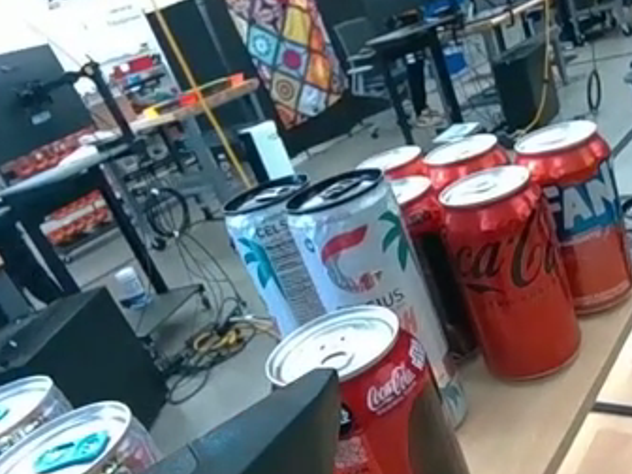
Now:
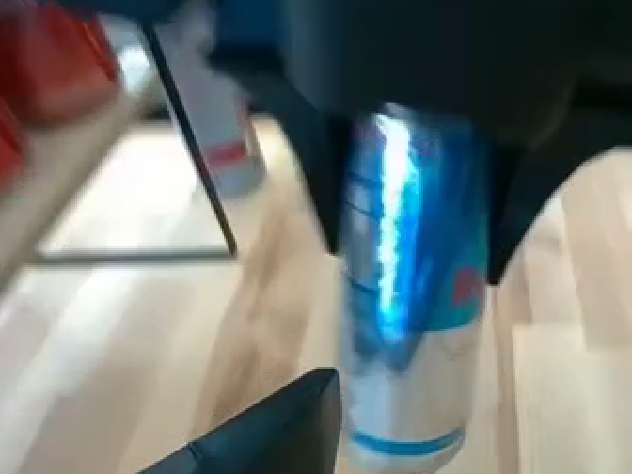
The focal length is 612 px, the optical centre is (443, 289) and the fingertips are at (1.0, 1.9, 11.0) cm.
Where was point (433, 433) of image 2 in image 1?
out of view
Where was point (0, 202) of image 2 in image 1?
[565, 370]
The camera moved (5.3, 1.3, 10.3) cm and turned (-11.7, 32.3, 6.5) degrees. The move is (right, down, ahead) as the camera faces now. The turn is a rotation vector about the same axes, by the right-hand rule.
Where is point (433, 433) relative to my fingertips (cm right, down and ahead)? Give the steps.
In image 1: out of view, so can't triangulate
Estimated depth ≈ 22.0 cm
Right of the camera = (x - centre x) × depth / focal length = (433 - 443) × 22.0 / 612 = -0.4 cm
Down from the camera = (y - centre y) × depth / focal length = (433 - 289) × 22.0 / 612 = 5.2 cm
Offset = (right, down, depth) - fingertips = (-0.4, 5.2, 22.0) - (1.0, 1.9, 11.0) = (-1.4, 3.3, 11.0) cm
Is that point where the fingertips would close? no
